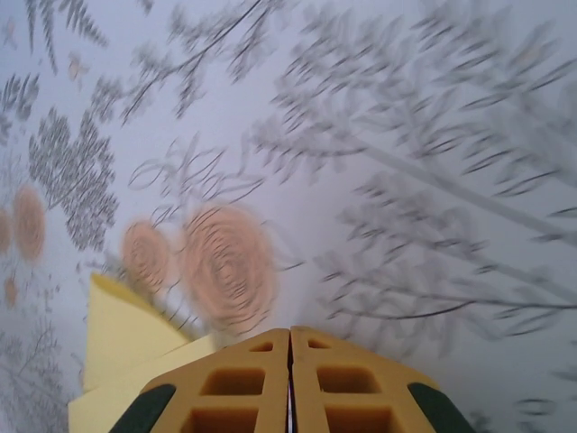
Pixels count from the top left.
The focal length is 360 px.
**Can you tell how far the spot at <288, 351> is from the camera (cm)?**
7.7 cm

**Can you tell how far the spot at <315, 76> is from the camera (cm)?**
8.7 cm

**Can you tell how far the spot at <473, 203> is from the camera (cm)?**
6.9 cm

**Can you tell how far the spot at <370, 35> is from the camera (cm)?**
7.8 cm

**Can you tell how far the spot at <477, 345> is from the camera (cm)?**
7.0 cm

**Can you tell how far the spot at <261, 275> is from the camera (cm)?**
10.0 cm

